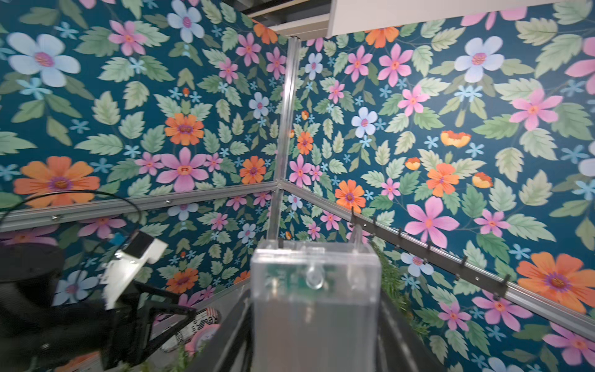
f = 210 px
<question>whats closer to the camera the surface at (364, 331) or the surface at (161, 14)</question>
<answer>The surface at (364, 331)</answer>
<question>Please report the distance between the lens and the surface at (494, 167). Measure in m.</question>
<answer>About 0.475 m</answer>
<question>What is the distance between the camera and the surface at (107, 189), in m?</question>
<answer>About 0.527 m</answer>
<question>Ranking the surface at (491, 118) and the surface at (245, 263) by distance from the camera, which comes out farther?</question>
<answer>The surface at (245, 263)</answer>
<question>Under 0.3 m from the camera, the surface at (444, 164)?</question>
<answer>No</answer>
